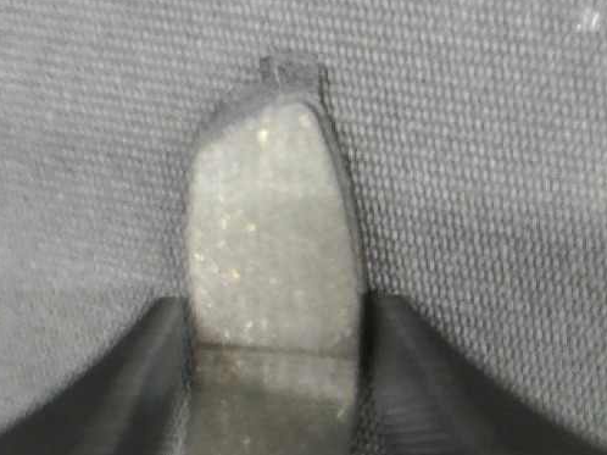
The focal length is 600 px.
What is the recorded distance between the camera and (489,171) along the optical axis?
0.128m

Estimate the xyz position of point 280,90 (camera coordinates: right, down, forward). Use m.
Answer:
(-0.004, -0.027, 0.118)

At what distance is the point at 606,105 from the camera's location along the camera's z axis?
4.82 inches

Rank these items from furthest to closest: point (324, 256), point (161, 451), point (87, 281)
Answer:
point (87, 281)
point (324, 256)
point (161, 451)

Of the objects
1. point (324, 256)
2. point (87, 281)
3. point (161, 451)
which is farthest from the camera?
point (87, 281)

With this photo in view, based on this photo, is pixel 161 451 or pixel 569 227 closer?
pixel 161 451

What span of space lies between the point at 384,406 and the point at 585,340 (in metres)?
0.052

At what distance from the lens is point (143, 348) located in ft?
0.310

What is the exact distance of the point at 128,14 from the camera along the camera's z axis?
5.12 inches

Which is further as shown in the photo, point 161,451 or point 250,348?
point 250,348

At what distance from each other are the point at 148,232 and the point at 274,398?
4.8cm

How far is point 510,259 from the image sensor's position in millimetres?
131

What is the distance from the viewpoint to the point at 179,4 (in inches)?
5.05

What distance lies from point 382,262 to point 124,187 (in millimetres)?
62

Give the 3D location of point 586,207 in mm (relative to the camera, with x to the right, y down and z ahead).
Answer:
(58, -4, 127)

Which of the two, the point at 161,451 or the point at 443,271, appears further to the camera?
the point at 443,271

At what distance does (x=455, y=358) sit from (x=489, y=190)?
0.047 metres

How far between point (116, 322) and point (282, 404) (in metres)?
0.048

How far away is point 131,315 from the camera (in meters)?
0.146

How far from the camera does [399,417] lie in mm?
99

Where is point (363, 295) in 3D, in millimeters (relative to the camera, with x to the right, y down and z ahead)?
(12, 14, 123)

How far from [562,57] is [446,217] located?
39 millimetres

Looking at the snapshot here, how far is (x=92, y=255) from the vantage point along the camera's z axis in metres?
0.144
